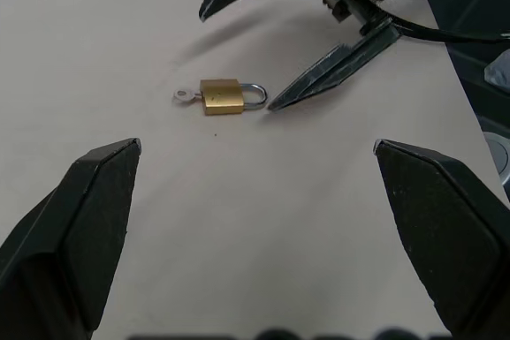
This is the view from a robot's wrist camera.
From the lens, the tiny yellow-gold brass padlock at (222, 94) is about 22.5 centimeters away.
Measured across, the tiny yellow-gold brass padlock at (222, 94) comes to 2.7 centimeters.
